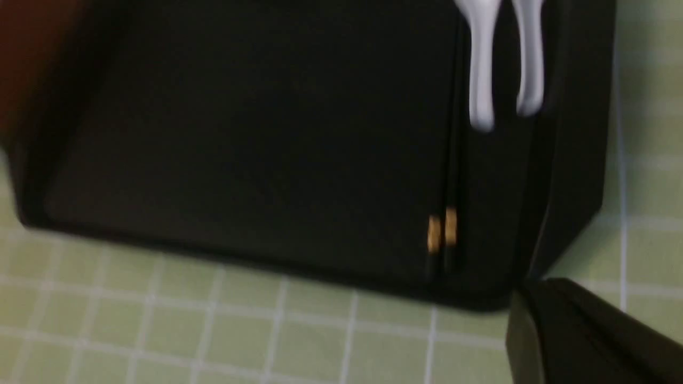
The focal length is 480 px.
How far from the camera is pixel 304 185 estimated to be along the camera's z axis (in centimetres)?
36.3

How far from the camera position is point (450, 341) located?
294 millimetres

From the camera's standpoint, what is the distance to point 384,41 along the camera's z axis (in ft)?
1.303

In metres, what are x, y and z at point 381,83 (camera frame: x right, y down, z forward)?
(0.024, -0.093, 0.382)

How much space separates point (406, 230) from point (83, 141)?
322 millimetres

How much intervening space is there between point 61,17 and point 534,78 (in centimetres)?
41.5

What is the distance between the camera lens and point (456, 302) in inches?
11.91

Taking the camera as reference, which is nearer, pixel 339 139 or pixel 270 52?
pixel 339 139

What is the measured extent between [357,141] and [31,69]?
0.982 ft

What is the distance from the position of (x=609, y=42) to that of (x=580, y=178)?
0.101 m

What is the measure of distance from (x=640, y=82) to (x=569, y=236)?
130mm

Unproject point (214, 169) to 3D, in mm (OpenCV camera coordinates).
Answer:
(-113, -25, 397)

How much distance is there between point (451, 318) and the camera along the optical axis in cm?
29.9

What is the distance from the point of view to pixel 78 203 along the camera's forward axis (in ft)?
1.398

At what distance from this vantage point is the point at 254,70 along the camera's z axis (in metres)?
0.433

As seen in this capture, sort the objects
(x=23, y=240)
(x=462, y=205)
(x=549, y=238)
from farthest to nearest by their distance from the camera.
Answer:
(x=23, y=240)
(x=462, y=205)
(x=549, y=238)

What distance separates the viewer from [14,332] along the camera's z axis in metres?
0.390

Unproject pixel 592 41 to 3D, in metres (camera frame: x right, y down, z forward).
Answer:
(0.158, -0.105, 0.321)

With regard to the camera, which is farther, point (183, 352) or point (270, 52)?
point (270, 52)

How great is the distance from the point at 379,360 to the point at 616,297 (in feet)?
0.469

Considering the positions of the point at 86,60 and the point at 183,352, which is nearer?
the point at 183,352

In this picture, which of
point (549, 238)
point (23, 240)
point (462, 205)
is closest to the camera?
point (549, 238)

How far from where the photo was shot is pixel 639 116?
1.033ft
